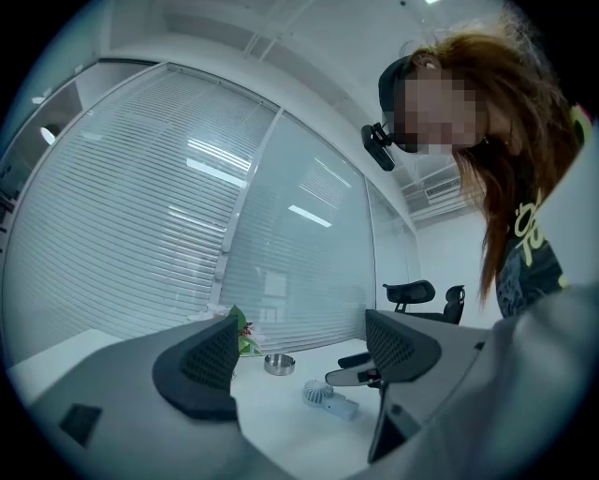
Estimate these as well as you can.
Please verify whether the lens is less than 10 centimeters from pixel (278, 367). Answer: No.
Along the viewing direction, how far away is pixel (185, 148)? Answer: Pixel (185, 148) sits about 0.439 meters away.
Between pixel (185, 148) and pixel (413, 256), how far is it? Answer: I'd say 3.018 meters.
